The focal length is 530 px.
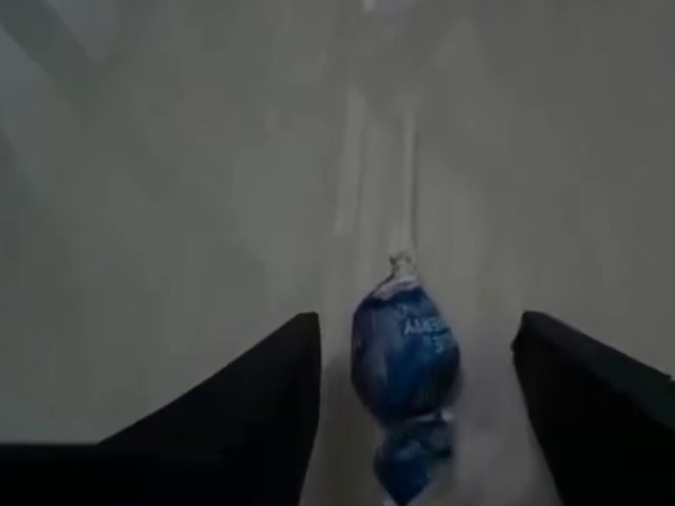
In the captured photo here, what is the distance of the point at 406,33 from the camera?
6.60 inches

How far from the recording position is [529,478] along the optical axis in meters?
0.09

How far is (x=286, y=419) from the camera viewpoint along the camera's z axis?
0.260 ft

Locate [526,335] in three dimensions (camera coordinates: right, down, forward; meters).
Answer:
(0.037, 0.016, 0.101)

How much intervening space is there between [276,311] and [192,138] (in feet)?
0.23

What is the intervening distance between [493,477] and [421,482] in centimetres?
1.4

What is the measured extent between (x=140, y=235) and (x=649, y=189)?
13.3 cm

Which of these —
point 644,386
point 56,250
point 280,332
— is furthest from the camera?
point 56,250

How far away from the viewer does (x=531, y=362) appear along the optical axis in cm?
9.8

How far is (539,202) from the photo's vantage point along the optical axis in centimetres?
12.0

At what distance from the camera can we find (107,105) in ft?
0.62

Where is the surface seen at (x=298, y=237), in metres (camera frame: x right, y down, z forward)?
(-0.010, -0.004, 0.137)

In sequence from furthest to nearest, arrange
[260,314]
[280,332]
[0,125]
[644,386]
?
1. [0,125]
2. [260,314]
3. [280,332]
4. [644,386]

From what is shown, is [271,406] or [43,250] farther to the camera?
[43,250]

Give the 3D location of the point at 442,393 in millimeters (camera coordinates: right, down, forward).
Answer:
(20, 26, 99)

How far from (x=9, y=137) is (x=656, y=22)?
0.21 m

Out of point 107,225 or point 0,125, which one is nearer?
point 107,225

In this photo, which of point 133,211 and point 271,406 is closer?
point 271,406

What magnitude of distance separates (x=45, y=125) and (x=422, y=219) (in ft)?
0.47

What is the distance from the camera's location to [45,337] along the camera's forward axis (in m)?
0.14

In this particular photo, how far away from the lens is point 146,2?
0.21 m

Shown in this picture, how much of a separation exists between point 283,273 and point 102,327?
0.05m

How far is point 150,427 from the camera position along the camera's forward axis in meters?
0.06
